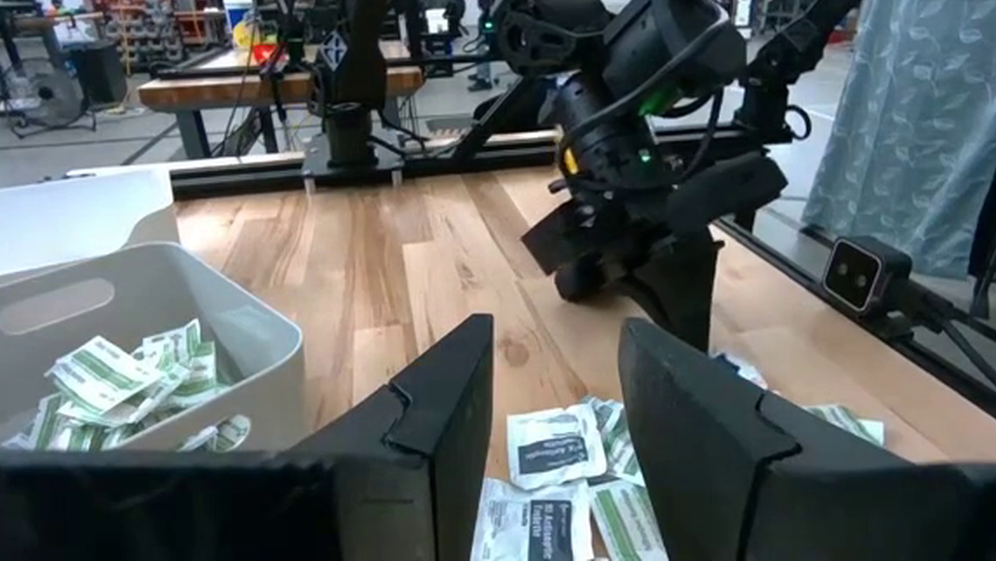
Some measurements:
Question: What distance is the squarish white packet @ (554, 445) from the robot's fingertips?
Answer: 20.2 cm

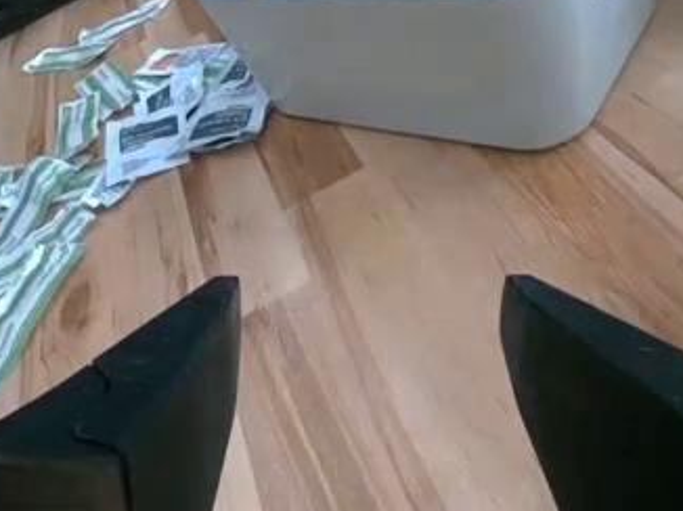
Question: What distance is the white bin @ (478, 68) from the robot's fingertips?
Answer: 17.0 cm

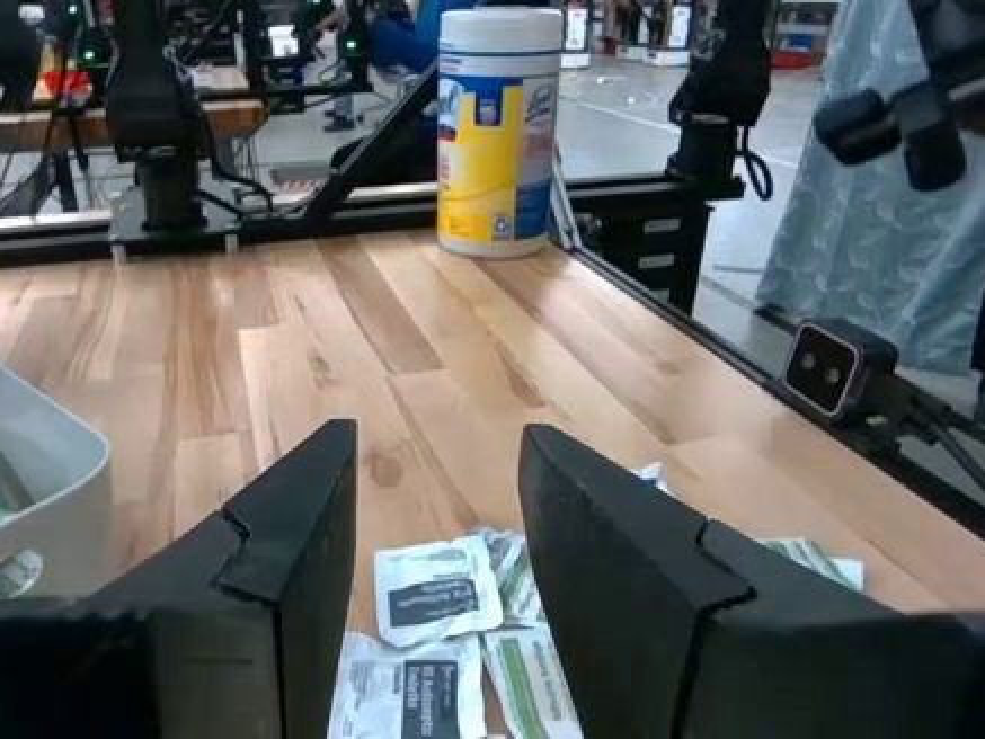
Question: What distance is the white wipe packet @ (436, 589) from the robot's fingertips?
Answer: 20.2 cm

